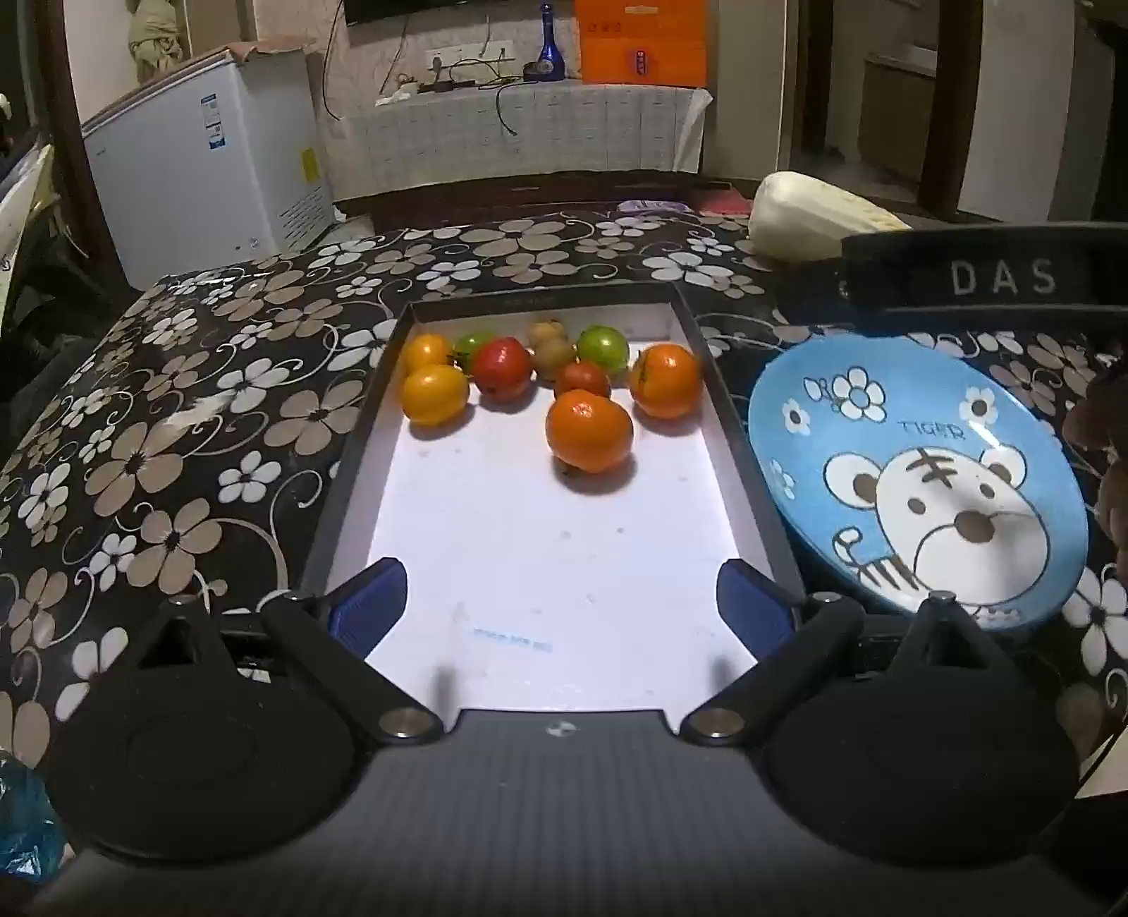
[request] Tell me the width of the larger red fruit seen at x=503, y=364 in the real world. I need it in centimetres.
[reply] About 3.3 cm, judging by the image.
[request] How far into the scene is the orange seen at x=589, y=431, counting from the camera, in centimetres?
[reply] Its depth is about 23.5 cm.
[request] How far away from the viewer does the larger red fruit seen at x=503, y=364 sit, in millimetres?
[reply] The larger red fruit seen at x=503, y=364 sits about 287 mm away.
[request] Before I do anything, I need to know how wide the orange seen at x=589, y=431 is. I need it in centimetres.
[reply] 4.1 cm, roughly.
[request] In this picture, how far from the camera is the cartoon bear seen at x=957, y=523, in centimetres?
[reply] Estimated at 21.4 cm.
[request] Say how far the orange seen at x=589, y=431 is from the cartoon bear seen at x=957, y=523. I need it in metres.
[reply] Estimated: 0.199 m.
